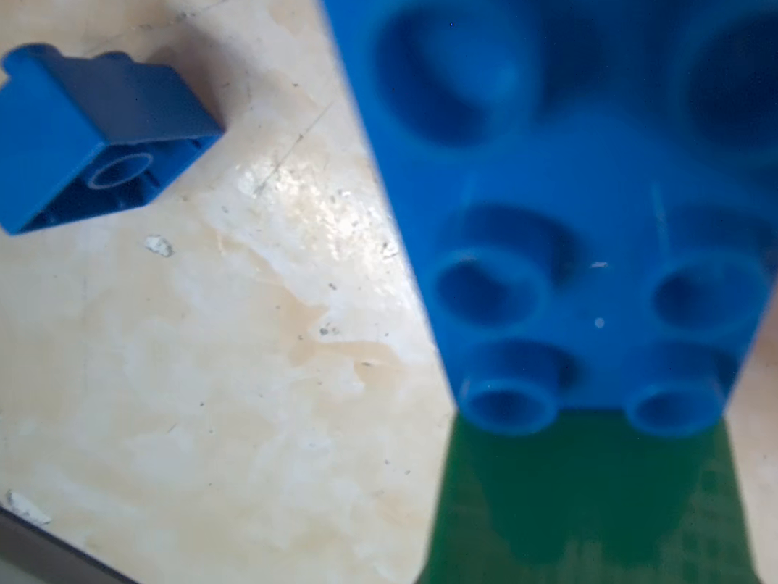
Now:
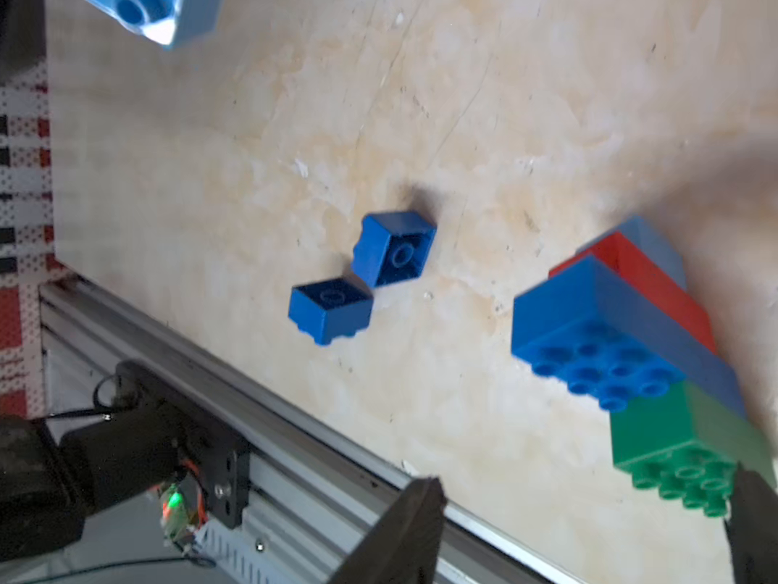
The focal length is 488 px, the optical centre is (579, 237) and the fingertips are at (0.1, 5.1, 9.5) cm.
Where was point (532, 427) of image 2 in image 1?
[336, 517]
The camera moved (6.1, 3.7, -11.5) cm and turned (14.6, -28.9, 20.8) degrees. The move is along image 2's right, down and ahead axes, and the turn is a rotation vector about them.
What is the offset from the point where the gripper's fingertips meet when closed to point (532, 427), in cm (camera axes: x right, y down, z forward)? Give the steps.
In image 1: (336, 517)
Lens distortion: small
Without the rotation = (336, 517) rotated by (-14.6, 28.9, -20.8) degrees = (727, 722)
Parallax in y = 722 - 427 = 295 px
Pixels from centre = 722 - 237 = 485 px
Depth = (focal length * move down - pixels from centre * move ahead) / parallax = (488 * 3.7 - 485 * (-11.5)) / 295 = (1805.6 - (-5577.5)) / 295 = 7383.1 / 295 = 25.0 cm
Right of the camera ~ -2.4 cm
Down from the camera ~ 9.1 cm
Offset = (right, down, depth) - fingertips = (-2.4, 9.1, 25.0) - (0.1, 5.1, 9.5) = (-2.5, 4.0, 15.5) cm
Between the fingers? no
